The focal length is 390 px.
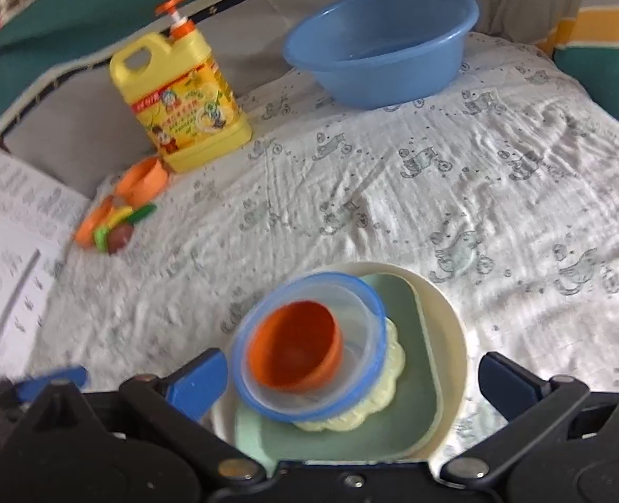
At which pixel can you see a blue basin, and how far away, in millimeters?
(377, 44), 581 millimeters

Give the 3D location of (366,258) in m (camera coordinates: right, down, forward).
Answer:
(0.048, 0.006, 0.330)

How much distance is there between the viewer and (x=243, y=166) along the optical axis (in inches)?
20.81

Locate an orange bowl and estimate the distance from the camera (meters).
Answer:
[295,344], 0.268 meters

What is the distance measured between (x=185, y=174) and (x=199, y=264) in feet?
0.733

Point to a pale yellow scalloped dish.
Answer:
(389, 359)

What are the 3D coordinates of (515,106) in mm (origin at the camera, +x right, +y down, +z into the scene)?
(238, -174, 390)

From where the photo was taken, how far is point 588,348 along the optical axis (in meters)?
0.199

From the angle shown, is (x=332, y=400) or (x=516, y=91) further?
(x=516, y=91)

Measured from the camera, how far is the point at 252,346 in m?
0.259

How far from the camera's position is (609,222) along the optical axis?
0.815 ft

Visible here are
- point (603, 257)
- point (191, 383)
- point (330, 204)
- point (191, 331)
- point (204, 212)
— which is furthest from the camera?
point (204, 212)

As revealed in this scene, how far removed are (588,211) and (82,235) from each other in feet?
2.397

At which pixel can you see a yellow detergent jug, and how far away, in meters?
(179,97), 0.512 meters

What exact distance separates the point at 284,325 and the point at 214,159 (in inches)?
15.33

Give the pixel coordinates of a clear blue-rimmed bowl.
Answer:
[363, 307]

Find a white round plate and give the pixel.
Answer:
(446, 322)

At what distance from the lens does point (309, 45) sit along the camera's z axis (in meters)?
0.538

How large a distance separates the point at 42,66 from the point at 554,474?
93.8 cm

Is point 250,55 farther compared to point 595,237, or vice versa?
point 250,55

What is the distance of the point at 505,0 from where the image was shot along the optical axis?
481mm

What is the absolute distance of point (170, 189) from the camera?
577mm

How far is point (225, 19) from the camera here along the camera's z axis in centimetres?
60.0
